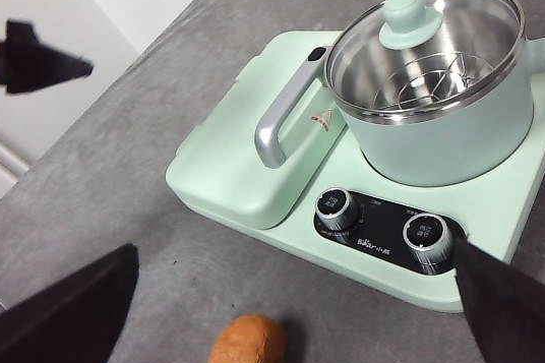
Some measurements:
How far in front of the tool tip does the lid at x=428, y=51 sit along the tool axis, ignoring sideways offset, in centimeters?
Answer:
26.3
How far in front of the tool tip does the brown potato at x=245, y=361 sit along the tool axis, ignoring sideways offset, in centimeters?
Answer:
17.5
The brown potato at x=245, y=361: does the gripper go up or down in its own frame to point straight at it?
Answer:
down
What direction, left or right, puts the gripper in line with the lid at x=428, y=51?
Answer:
right
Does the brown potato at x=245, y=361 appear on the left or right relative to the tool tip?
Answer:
left
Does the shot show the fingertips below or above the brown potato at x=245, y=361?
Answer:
above
